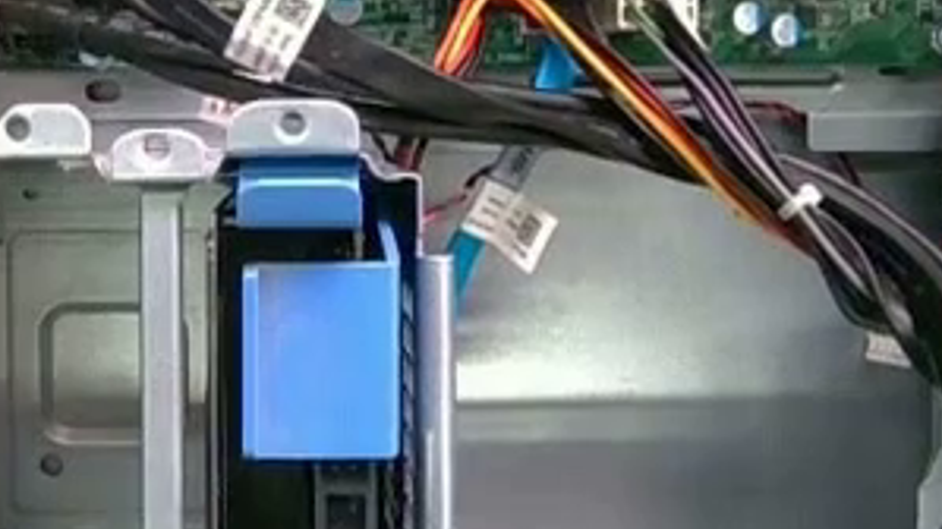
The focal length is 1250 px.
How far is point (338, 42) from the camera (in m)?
0.236
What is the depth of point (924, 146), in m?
0.313
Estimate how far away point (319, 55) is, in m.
0.237
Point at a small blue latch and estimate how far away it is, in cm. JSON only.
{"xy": [319, 322], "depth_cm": 16.5}
